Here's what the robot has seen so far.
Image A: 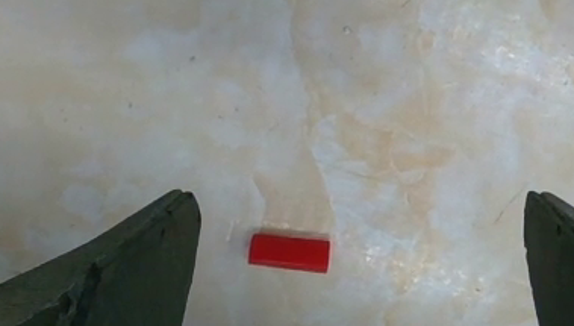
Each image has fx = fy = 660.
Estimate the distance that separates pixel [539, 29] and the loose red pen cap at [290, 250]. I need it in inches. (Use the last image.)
about 4.9 inches

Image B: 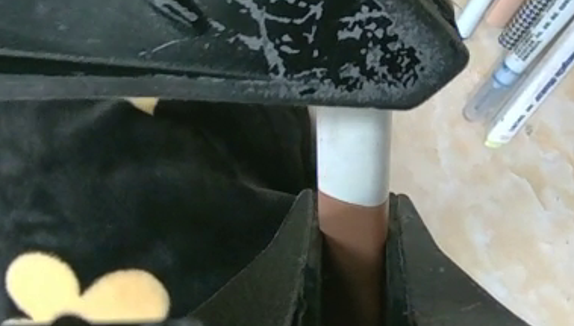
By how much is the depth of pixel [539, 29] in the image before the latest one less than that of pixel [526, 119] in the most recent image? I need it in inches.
2.8 inches

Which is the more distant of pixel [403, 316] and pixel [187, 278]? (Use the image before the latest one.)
pixel [403, 316]

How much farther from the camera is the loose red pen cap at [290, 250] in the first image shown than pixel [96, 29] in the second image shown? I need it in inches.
6.3 inches

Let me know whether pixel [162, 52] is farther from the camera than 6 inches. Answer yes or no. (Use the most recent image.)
no

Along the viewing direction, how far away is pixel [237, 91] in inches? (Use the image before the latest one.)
about 9.6 inches

